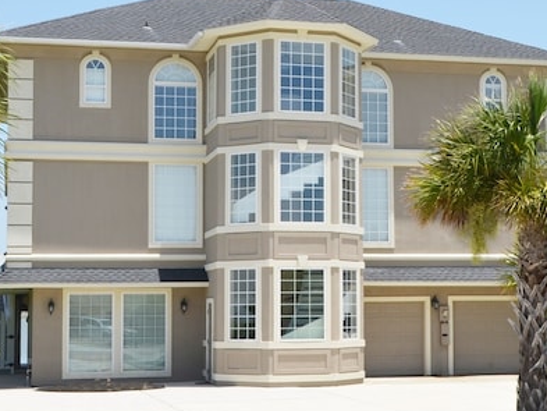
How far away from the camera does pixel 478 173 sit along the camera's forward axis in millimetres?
13368

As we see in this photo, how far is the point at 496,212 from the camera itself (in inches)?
529

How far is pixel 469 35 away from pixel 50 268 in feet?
45.8

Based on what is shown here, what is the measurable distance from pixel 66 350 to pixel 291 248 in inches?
259

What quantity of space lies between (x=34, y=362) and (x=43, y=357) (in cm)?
28

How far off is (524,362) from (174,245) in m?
17.1

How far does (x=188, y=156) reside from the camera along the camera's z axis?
29490 mm

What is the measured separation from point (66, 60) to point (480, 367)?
14161 millimetres

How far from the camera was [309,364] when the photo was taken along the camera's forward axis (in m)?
26.8

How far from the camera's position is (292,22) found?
27.1 m

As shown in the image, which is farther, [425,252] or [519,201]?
[425,252]

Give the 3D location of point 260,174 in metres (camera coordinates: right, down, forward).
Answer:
(-0.31, -0.76, 27.18)

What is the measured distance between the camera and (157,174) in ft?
96.7

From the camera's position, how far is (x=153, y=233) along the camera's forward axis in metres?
29.3

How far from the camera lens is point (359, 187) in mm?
28448

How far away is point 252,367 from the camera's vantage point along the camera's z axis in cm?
2686

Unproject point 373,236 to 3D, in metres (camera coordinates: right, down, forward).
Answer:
(2.78, 0.85, 30.25)

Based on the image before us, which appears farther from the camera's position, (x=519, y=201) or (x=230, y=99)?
(x=230, y=99)

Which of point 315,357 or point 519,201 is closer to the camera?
point 519,201

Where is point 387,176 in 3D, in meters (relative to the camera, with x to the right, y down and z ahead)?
(3.18, -0.82, 30.39)

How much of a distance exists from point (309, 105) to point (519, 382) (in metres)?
15.0
